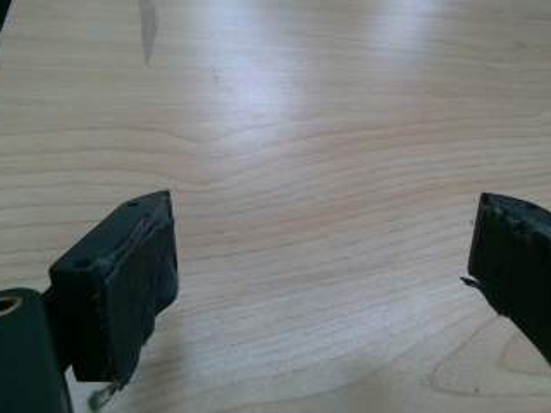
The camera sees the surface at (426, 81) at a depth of 9.4 in.
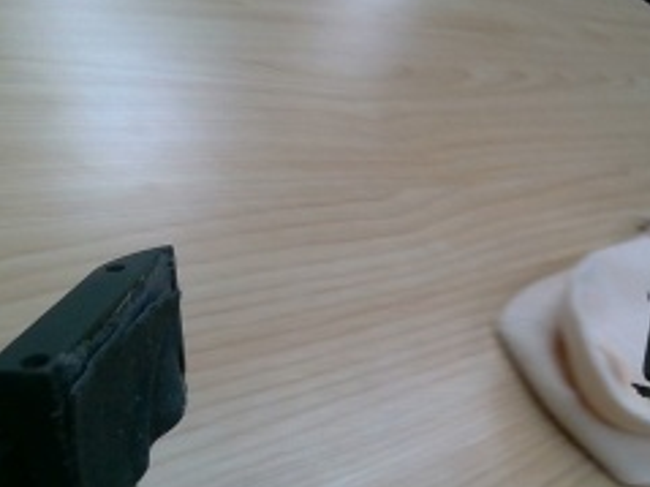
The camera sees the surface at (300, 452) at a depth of 5.7 in.
